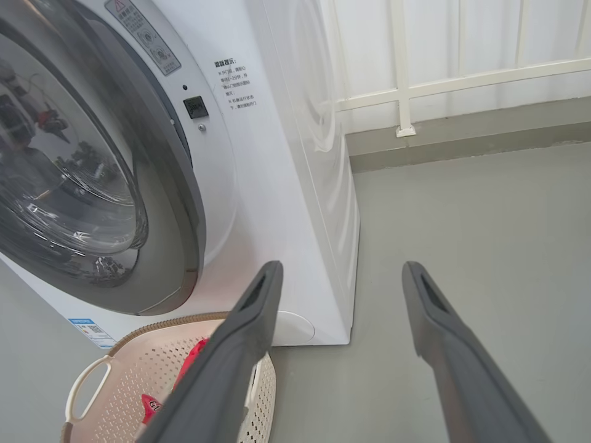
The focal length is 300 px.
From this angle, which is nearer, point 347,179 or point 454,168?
point 347,179

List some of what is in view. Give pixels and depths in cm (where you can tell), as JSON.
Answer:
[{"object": "door", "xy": [179, 246]}, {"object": "basket", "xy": [124, 376], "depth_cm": 54.3}, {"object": "white railing", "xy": [493, 74], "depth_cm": 93.7}]

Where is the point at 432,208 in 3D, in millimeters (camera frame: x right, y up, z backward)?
(380, 37, -805)

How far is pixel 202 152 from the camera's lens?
0.38 m

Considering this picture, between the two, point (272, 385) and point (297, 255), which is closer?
point (297, 255)

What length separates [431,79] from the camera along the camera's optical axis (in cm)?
102.5

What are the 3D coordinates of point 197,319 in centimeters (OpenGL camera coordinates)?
(-16.7, -16.7, -54.1)

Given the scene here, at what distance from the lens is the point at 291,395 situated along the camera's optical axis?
1.661 ft

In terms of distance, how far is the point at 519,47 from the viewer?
901 mm

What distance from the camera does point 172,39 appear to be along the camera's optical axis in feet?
1.01

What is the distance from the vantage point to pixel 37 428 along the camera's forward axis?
2.021 ft

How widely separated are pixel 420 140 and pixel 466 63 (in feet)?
1.02

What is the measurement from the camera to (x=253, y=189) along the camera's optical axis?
0.37m

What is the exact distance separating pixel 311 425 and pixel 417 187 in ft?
2.33

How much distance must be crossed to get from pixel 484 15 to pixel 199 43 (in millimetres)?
1046

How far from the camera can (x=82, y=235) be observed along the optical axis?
1.571ft

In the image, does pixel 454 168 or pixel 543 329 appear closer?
pixel 543 329

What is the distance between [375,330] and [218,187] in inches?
14.92
